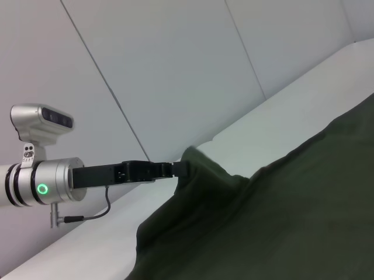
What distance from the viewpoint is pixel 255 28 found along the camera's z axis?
3.240 feet

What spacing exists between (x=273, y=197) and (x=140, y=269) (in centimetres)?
20.5

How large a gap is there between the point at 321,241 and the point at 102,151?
0.561 meters

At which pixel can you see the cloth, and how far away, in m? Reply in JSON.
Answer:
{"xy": [280, 221], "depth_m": 0.436}

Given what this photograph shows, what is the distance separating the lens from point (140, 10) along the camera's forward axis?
0.827 m

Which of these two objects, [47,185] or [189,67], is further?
[189,67]

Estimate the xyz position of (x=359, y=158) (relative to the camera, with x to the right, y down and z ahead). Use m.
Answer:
(0.233, 0.024, 0.491)

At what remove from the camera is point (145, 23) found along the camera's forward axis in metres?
0.836

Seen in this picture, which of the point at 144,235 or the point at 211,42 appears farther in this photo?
the point at 211,42

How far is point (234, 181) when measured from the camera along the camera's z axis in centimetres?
54.2

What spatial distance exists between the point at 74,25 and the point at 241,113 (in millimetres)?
482

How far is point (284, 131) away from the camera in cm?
72.1

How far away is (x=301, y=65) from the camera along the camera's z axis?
107.3cm

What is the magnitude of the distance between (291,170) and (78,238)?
0.442 metres

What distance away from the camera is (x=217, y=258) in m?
0.427

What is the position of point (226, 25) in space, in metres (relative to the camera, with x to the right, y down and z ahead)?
(0.097, -0.306, 0.944)

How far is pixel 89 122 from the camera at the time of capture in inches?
31.28

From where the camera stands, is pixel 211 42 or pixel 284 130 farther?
pixel 211 42
